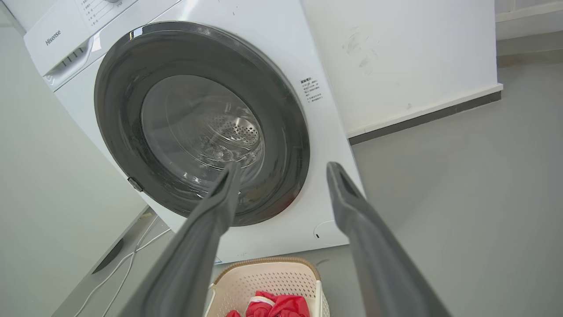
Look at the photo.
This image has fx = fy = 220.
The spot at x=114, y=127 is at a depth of 493 mm.
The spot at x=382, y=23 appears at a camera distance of 844 mm.
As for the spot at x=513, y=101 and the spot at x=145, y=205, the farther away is the spot at x=145, y=205.
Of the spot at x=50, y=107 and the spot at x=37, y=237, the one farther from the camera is the spot at x=50, y=107.
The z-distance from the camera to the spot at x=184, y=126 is 549 mm.
